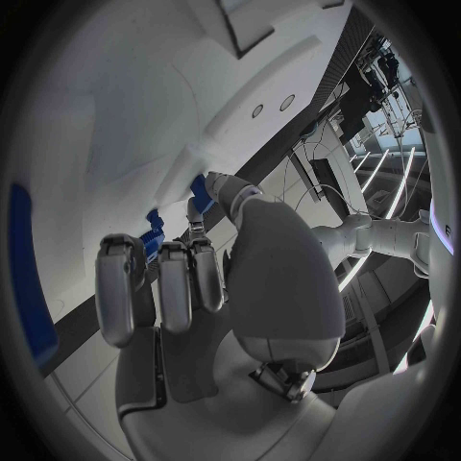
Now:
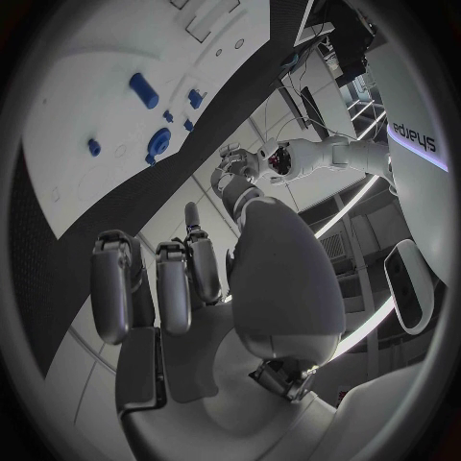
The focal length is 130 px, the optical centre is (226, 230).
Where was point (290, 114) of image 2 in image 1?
[300, 183]
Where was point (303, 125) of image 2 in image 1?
[315, 197]
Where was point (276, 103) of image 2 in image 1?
[284, 171]
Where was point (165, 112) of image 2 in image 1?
[149, 216]
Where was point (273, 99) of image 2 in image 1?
[282, 167]
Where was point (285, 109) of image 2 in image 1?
[294, 178]
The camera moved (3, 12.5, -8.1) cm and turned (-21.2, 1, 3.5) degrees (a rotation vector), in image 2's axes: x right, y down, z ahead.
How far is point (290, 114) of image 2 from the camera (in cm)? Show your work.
Same point in image 1: (300, 183)
Lens distortion: too large to triangulate
Depth ≈ 108.7 cm
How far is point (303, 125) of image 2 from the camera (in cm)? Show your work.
Same point in image 1: (315, 197)
Lens distortion: too large to triangulate
Depth ≈ 73.1 cm
